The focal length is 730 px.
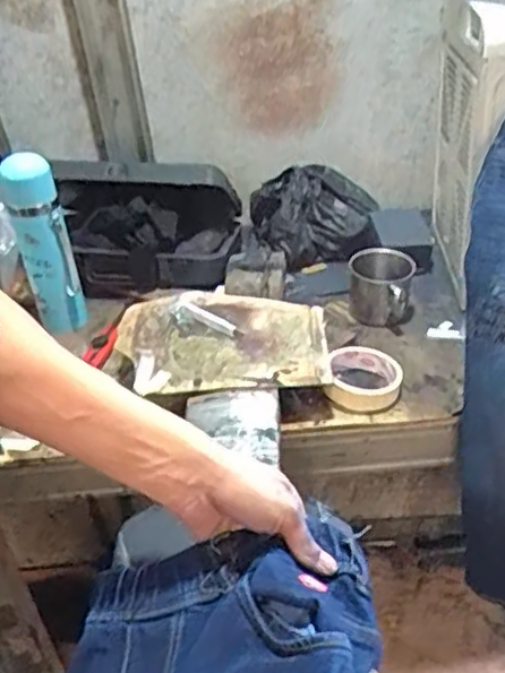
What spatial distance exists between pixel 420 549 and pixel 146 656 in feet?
4.002

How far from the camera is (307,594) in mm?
504

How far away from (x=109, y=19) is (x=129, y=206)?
0.332 metres

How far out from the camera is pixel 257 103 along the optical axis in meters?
1.215

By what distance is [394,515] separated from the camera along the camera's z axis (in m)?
1.666

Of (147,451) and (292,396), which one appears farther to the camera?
(292,396)

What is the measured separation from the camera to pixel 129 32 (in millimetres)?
1168

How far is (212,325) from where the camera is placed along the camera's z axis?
0.869 meters

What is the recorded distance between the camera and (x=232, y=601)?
0.522 m

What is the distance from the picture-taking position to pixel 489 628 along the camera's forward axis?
1.468m

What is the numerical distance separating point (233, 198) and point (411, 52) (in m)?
0.386

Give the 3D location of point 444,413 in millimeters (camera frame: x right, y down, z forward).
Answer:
(214, 86, 797)

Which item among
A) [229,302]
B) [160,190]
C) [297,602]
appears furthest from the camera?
[160,190]

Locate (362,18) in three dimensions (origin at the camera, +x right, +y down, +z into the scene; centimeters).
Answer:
(17.2, -49.2, 114.6)

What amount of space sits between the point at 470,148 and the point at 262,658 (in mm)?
656

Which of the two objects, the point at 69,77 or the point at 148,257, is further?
the point at 69,77

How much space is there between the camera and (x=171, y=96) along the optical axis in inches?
48.33

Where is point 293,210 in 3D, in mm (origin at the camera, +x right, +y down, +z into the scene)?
(61, -184, 1075)

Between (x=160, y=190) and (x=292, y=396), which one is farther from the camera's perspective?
(x=160, y=190)

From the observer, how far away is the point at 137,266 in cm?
103.1

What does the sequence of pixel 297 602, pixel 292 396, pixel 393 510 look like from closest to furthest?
pixel 297 602 < pixel 292 396 < pixel 393 510

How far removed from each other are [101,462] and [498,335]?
42.6 centimetres

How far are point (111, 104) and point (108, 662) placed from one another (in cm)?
94.1
